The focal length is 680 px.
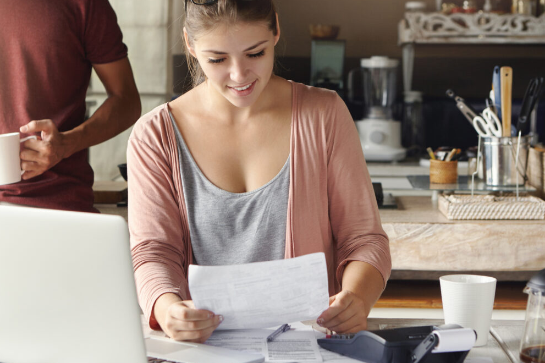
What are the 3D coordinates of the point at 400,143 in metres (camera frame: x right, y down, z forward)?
(0.57, -0.17, 3.10)

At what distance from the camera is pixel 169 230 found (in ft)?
4.32

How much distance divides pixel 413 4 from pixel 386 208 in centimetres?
137

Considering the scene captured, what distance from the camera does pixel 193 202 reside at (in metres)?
1.35

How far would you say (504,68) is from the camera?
6.89 feet

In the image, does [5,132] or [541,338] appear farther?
[5,132]

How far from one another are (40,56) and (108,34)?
18 cm

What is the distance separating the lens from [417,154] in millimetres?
3264

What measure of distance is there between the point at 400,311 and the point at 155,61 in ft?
6.78

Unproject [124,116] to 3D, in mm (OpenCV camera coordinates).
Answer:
(-393, -171, 1802)

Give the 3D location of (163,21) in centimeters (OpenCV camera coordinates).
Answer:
(-57, -83, 352)

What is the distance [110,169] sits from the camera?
3.66 meters

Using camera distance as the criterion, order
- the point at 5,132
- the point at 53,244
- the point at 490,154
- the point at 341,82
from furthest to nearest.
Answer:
the point at 341,82
the point at 490,154
the point at 5,132
the point at 53,244

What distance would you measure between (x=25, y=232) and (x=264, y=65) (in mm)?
565

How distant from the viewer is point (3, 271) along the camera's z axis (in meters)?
0.93

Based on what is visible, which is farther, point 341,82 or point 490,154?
point 341,82

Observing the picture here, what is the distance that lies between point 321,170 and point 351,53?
238 centimetres

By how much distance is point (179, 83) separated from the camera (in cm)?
337

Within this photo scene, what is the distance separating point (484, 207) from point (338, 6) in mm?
1928

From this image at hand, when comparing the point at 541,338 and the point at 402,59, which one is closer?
the point at 541,338

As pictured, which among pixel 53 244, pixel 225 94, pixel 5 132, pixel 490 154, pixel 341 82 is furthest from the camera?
pixel 341 82

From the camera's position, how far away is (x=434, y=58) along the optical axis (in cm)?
357

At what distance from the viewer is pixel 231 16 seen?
123 centimetres
